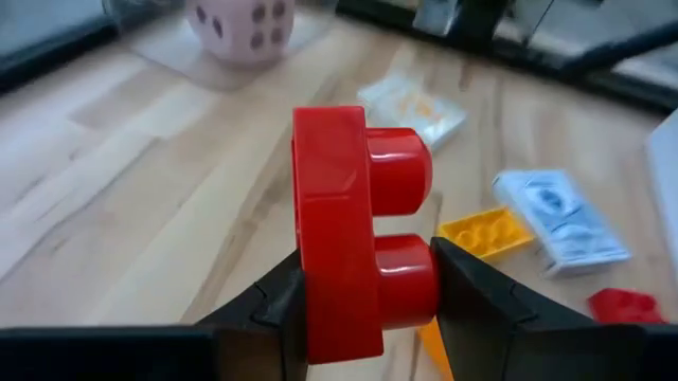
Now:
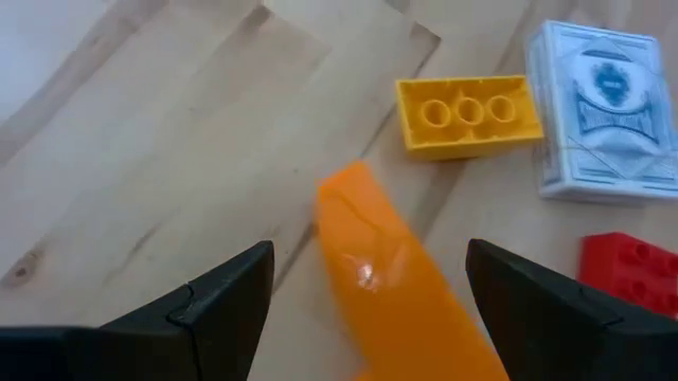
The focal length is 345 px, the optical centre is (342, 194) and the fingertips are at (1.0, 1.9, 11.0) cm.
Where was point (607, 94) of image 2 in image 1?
[553, 206]
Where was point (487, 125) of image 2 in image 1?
[498, 239]
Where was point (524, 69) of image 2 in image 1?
[500, 203]
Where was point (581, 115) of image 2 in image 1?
[545, 222]
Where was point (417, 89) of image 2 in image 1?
[451, 227]
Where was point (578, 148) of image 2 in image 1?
[555, 241]
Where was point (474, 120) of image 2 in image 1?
[489, 238]
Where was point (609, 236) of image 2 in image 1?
[603, 292]
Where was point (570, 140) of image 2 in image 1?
[548, 237]
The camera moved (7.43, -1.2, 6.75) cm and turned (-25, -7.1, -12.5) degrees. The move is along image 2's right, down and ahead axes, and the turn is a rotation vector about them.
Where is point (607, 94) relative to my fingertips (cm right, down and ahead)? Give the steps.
In image 1: (553, 206)
Lens distortion: small
Without the rotation = (553, 206) rotated by (25, 7.1, 12.5) degrees = (640, 103)
Disparity in x = 640 - 607 = 33 px
Pixels from centre = 640 - 342 = 298 px
Depth = (focal length · move right - pixels from centre · move ahead) / disparity = (345 · 7.43 - 298 · 6.75) / 33 = (2563.35 - 2011.5) / 33 = 551.85 / 33 = 16.7 cm
Right of the camera ≈ 13.1 cm
Down from the camera ≈ -4.9 cm
Offset = (right, down, depth) - fingertips = (13.1, -4.9, 16.7) - (1.0, 1.9, 11.0) = (12.1, -6.8, 5.7) cm
Would closing now pinch that exact spot? no
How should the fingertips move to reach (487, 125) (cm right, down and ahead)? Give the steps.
In image 1: (498, 239)
Lens distortion: small
Without the rotation = (498, 239) rotated by (25, 7.1, 12.5) degrees = (559, 126)
Disparity in x = 559 - 487 = 72 px
Pixels from centre = 559 - 342 = 217 px
Depth = (focal length · move right - pixels from centre · move ahead) / disparity = (345 · 7.43 - 217 · 6.75) / 72 = (2563.35 - 1464.75) / 72 = 1098.6 / 72 = 15.3 cm
Right of the camera = (x - centre x) · depth / focal length = (487 - 342) · 15.3 / 345 = 6.4 cm
Down from the camera = (y - centre y) · depth / focal length = (125 - 194) · 15.3 / 345 = -3.1 cm
Offset = (right, down, depth) - fingertips = (6.4, -3.1, 15.3) - (1.0, 1.9, 11.0) = (5.4, -5.0, 4.3) cm
Would closing now pinch that exact spot? no
